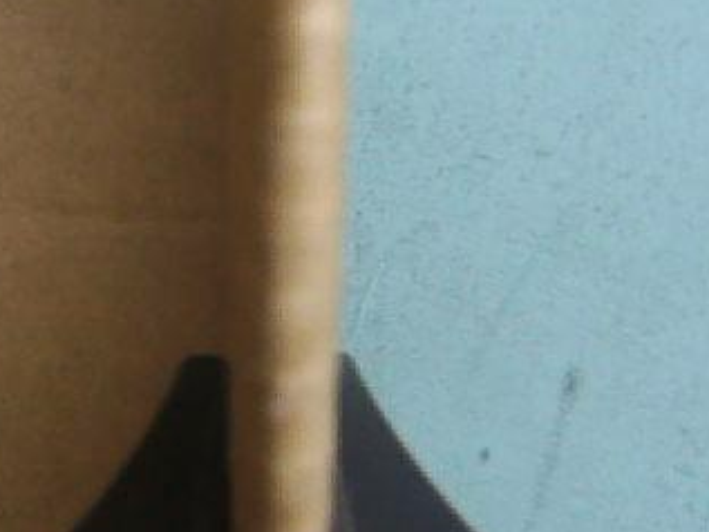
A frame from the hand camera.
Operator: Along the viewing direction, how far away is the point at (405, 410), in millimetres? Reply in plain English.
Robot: It's roughly 367 mm from the lens.
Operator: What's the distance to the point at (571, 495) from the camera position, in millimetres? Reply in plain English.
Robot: Around 373 mm.
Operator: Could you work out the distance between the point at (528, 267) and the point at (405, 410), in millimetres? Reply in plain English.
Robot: Just about 63 mm.
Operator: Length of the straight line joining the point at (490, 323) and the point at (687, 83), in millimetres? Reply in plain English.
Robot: Straight line: 111 mm.
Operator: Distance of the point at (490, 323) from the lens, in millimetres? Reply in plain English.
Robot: It's 375 mm away.
